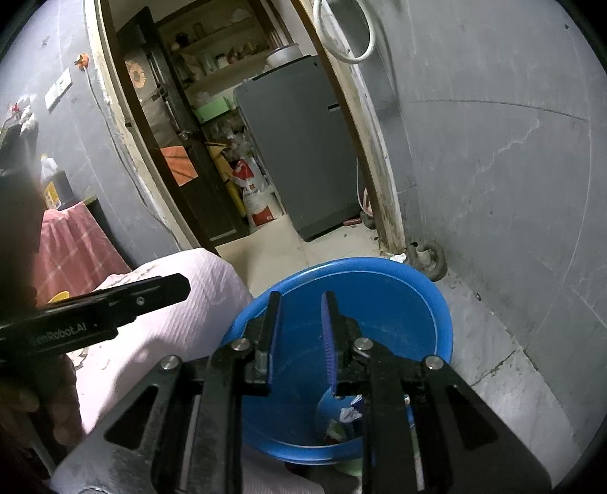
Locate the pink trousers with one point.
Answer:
[181,327]

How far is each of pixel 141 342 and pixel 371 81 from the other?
81.0 cm

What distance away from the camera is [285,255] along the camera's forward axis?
1.25 metres

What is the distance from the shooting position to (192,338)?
0.22m

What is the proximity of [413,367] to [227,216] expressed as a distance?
5.363 ft

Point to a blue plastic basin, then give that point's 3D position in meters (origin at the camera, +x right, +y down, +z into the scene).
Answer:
(428, 304), at (0.138, 0.067, 0.215)

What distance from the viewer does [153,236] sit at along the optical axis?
0.71 m

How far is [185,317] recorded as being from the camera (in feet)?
0.76

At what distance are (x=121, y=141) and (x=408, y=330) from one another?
2.940 feet

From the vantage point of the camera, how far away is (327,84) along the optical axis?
900 millimetres

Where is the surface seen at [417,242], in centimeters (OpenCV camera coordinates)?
(48.3, 0.6, 86.3)

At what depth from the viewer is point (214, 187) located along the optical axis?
4.838ft

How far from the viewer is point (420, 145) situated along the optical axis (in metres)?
0.61

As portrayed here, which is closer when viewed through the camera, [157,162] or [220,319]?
[220,319]

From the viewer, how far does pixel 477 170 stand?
0.41m

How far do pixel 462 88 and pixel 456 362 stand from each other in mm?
681

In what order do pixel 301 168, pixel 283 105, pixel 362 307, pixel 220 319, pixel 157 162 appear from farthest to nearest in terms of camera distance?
pixel 301 168, pixel 283 105, pixel 157 162, pixel 362 307, pixel 220 319

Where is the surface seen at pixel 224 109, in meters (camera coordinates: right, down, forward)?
(-0.575, -1.017, 1.528)

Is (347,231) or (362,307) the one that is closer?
(362,307)
